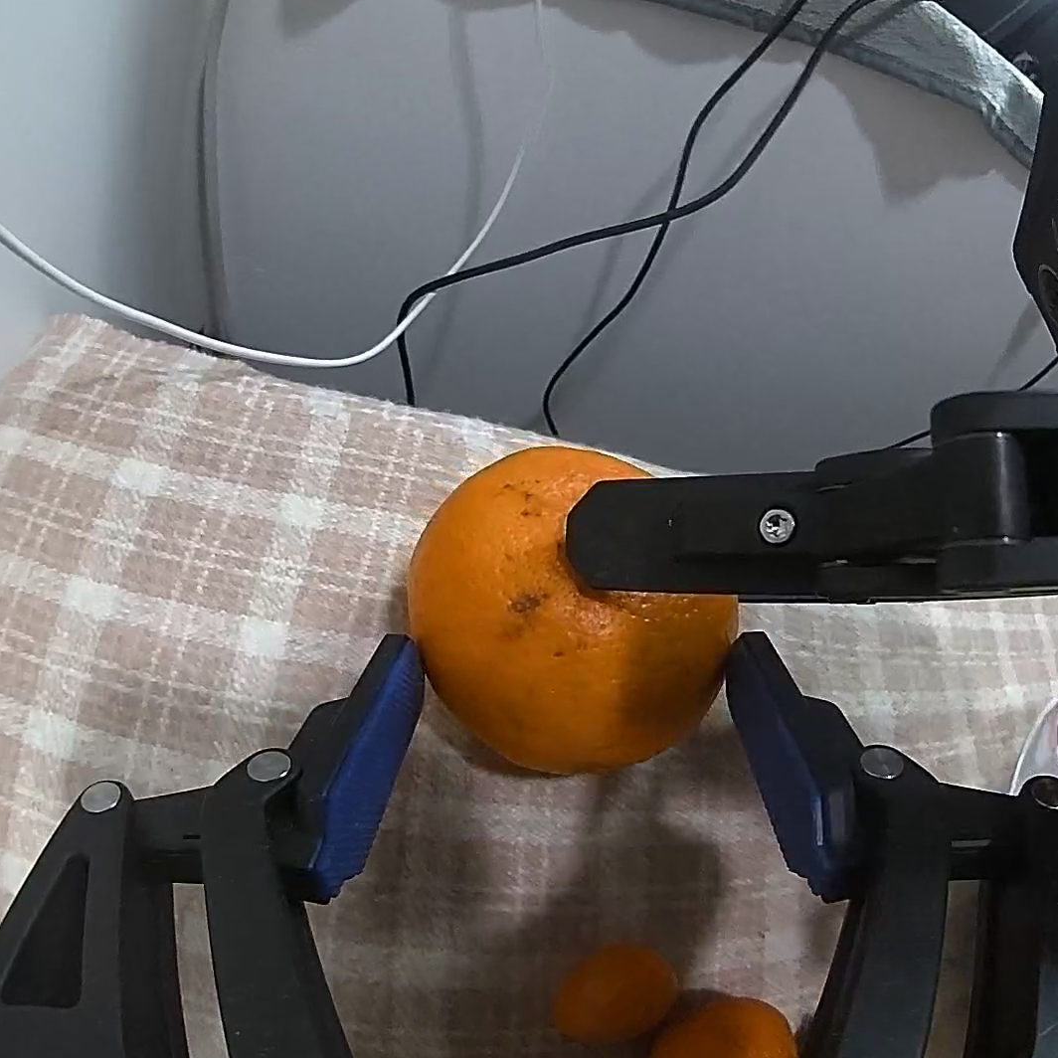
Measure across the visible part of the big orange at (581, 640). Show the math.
Physical size ≈ 6.8 cm
Endpoints: (468, 478), (659, 752)
Apparent size = √((659 − 468)² + (752 − 478)²) = 334 px
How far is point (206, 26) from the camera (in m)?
0.18
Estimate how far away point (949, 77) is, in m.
0.20
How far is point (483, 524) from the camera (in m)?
0.12
